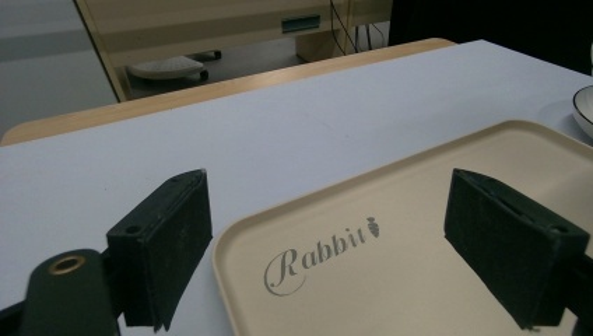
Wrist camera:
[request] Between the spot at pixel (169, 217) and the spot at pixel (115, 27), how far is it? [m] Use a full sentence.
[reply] Going straight from the spot at pixel (115, 27) to the spot at pixel (169, 217) covers 1.389 m.
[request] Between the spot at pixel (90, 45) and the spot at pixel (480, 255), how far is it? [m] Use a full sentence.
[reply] Going straight from the spot at pixel (480, 255) to the spot at pixel (90, 45) covers 1.388 m.
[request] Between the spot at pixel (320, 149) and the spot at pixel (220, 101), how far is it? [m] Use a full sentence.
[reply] Going straight from the spot at pixel (220, 101) to the spot at pixel (320, 149) covers 0.172 m.
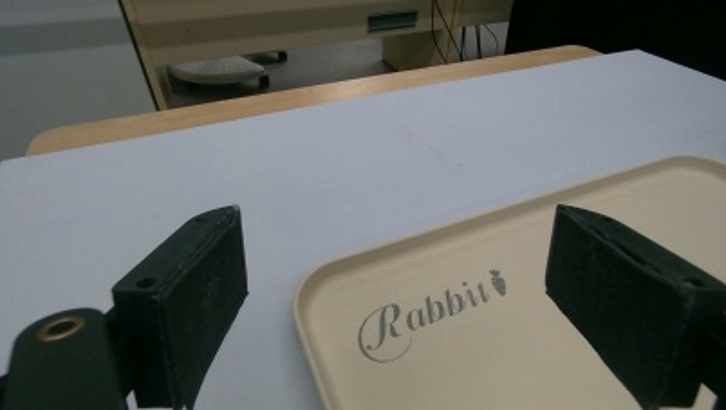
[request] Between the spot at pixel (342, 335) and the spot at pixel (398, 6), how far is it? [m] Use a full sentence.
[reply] Going straight from the spot at pixel (398, 6) to the spot at pixel (342, 335) covers 1.490 m.
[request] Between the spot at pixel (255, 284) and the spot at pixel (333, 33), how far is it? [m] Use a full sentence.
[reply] Going straight from the spot at pixel (333, 33) to the spot at pixel (255, 284) covers 1.362 m.
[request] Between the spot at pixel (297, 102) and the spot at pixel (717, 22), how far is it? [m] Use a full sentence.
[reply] Going straight from the spot at pixel (717, 22) to the spot at pixel (297, 102) covers 1.002 m.
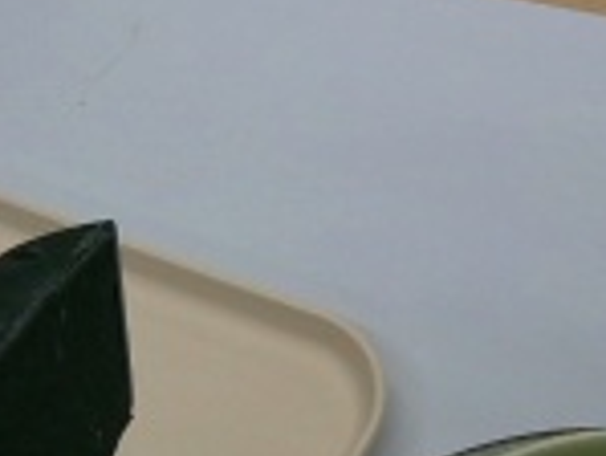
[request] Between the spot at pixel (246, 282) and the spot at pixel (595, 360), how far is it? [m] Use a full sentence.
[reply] Going straight from the spot at pixel (595, 360) to the spot at pixel (246, 282) covers 0.110 m.
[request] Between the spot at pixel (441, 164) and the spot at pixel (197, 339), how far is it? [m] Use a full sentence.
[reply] Going straight from the spot at pixel (197, 339) to the spot at pixel (441, 164) covers 0.117 m.
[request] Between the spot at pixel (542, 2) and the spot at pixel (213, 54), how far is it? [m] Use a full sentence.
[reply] Going straight from the spot at pixel (213, 54) to the spot at pixel (542, 2) covers 0.177 m.
